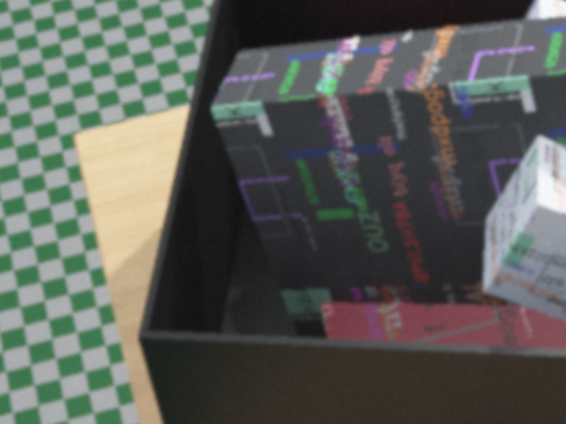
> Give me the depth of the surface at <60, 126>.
90.1 inches
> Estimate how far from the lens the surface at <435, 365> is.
31.8 inches
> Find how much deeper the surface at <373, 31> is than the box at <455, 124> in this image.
7.9 inches
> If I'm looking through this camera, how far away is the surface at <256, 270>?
41.7 inches
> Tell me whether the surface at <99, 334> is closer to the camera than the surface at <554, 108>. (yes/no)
no
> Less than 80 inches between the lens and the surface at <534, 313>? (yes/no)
yes
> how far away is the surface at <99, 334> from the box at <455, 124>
49.5 inches
